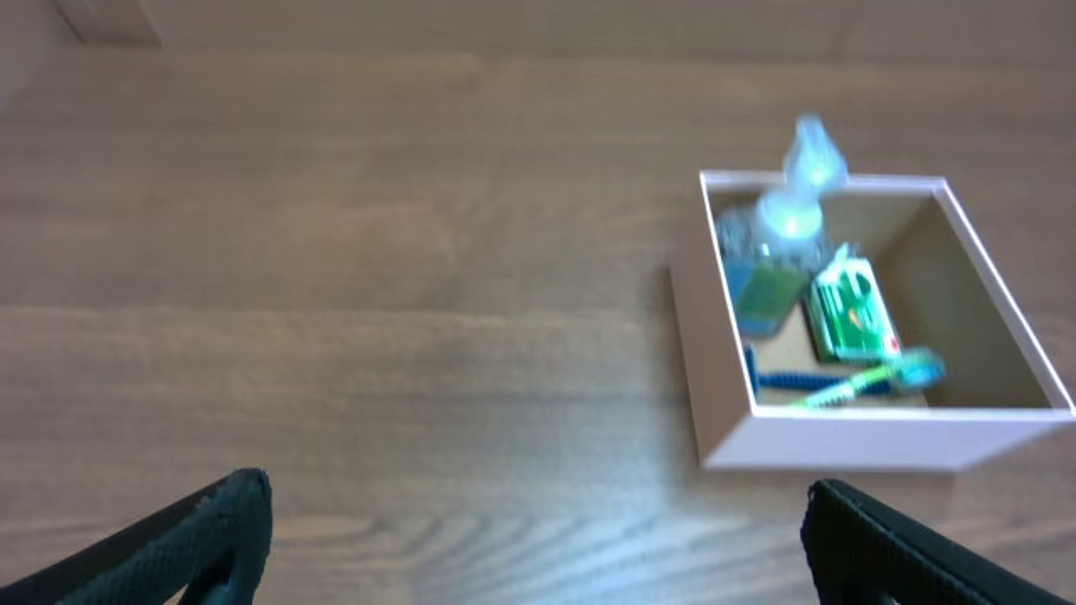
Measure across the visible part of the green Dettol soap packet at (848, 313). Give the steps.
Real size ≈ 6.2 cm
Edge pixels: (810, 328), (883, 301)
Apparent size = sqrt((883 - 810)^2 + (328 - 301)^2) = 78 px
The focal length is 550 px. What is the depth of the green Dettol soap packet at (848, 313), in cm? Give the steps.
Distance from the camera = focal length * real size / apparent size = 550 * 6.2 / 78 = 43.7 cm
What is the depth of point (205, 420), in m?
0.392
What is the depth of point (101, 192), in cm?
51.4
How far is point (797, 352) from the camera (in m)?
0.436
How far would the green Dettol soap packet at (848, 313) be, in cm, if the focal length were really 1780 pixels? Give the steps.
Distance from the camera = focal length * real size / apparent size = 1780 * 6.2 / 78 = 141.5 cm
